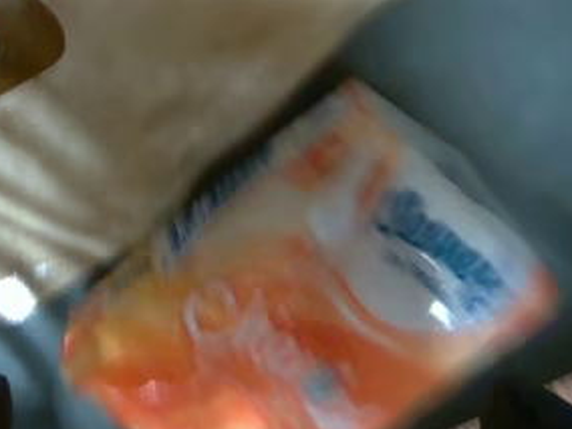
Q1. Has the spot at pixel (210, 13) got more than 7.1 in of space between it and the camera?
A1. No

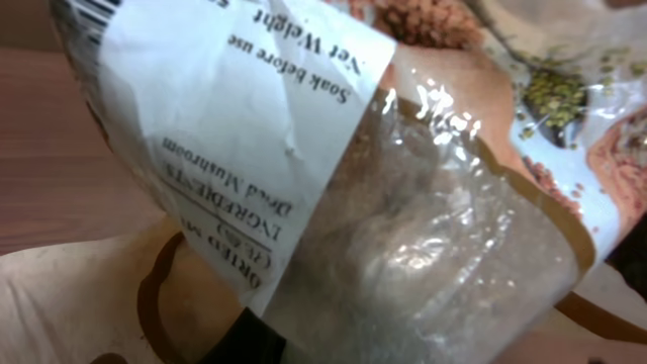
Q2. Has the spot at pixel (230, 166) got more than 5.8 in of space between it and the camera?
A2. No

